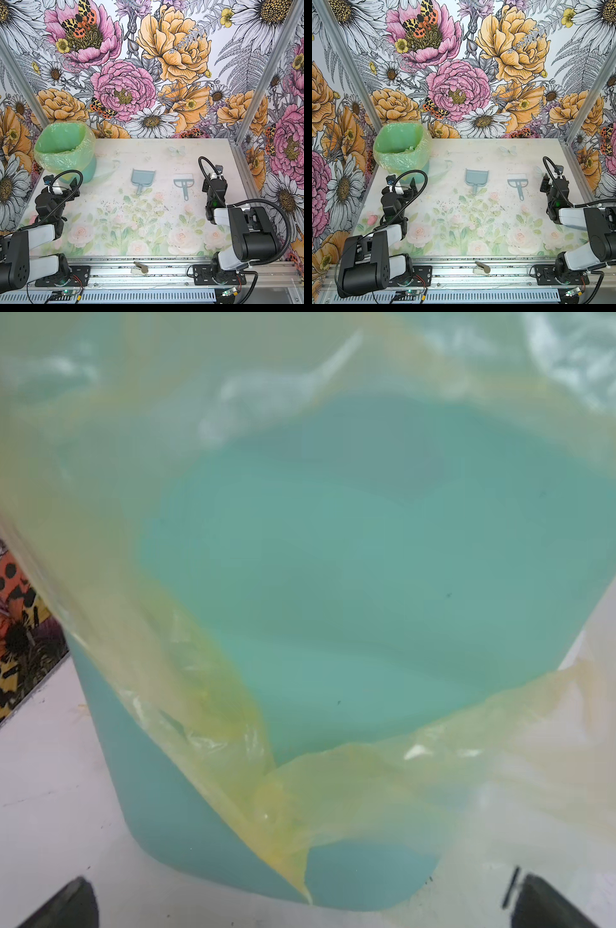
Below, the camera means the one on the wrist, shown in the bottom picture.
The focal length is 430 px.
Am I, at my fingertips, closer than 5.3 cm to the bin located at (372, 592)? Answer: Nope.
